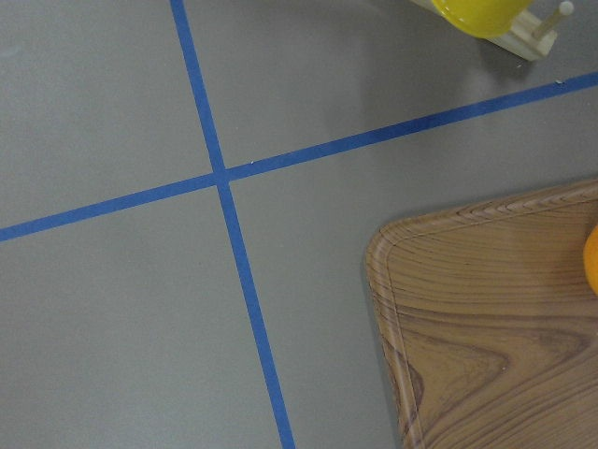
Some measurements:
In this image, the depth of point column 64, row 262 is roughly 14in.
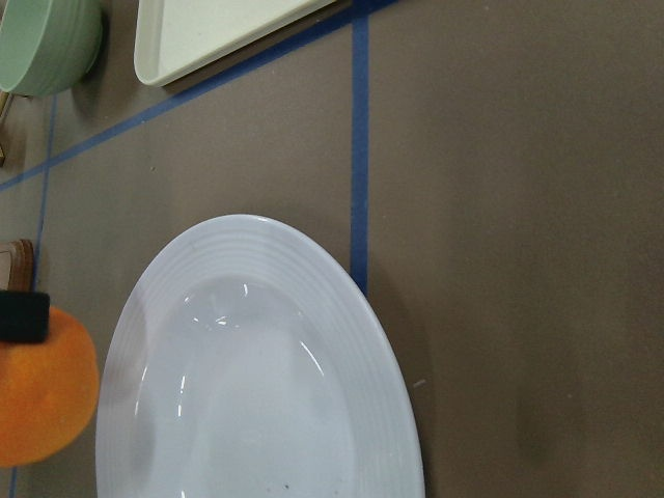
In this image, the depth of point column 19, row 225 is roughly 21in.
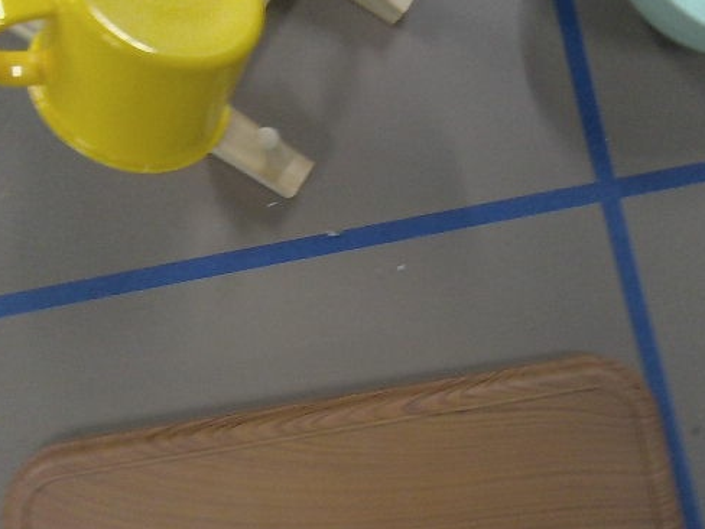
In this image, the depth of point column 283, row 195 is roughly 12in.
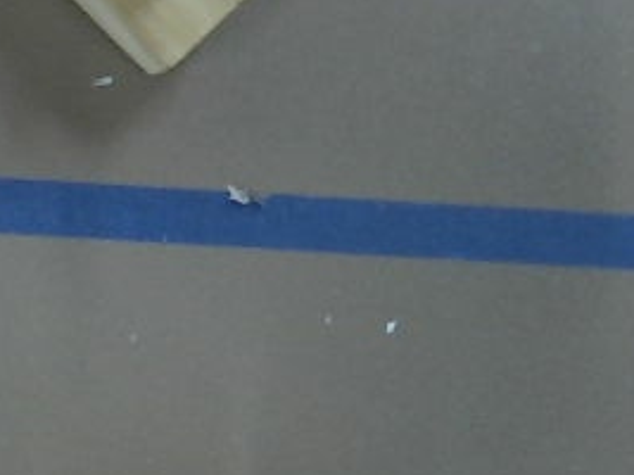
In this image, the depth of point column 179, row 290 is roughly 8in.
